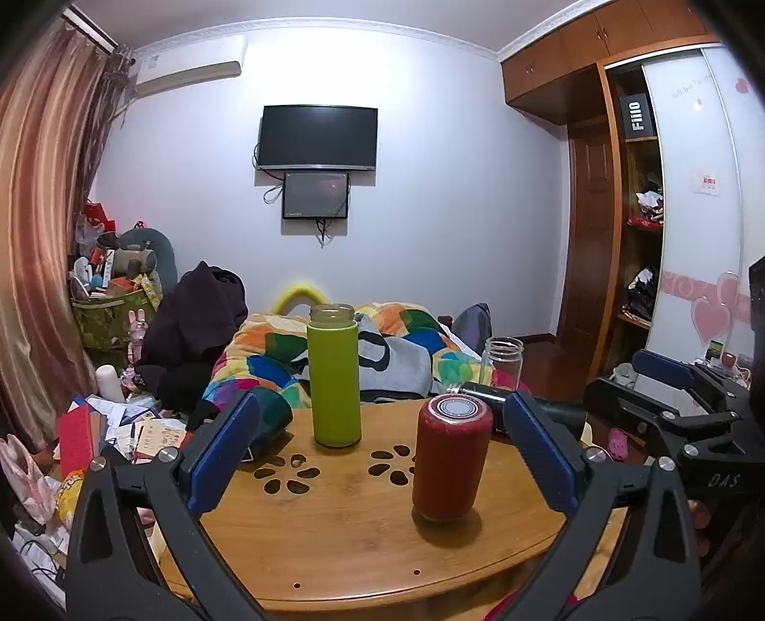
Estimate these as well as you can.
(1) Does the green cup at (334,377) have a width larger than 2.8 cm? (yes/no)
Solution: yes
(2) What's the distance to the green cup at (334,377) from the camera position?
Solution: The distance from the camera to the green cup at (334,377) is 33.5 cm.
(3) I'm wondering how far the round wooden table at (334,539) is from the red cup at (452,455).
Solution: The actual distance between the red cup at (452,455) and the round wooden table at (334,539) is close to 13.9 cm.
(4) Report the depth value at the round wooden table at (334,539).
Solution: The round wooden table at (334,539) sits 20.4 cm from the camera.
